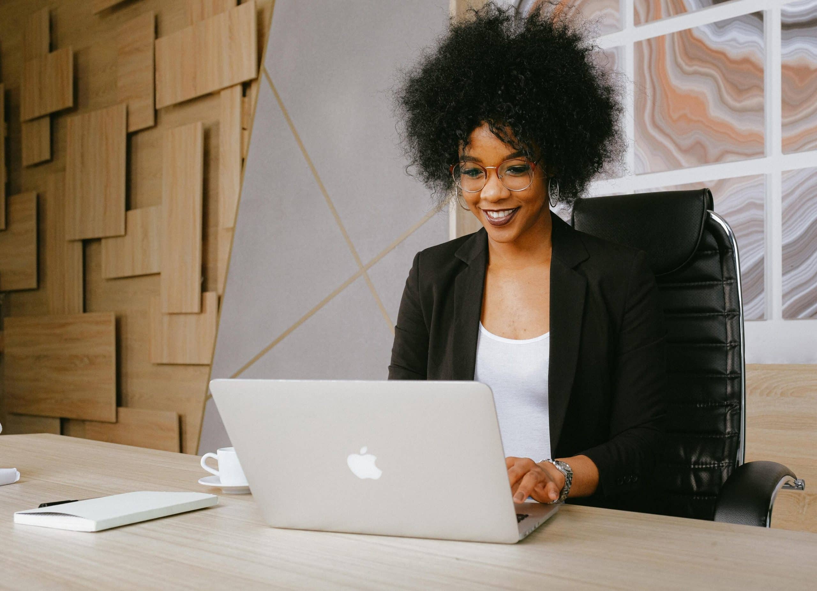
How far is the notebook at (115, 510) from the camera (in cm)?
93.0
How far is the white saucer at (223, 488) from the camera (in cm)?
113.2
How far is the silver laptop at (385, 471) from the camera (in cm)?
81.2
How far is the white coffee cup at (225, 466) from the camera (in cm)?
112.7
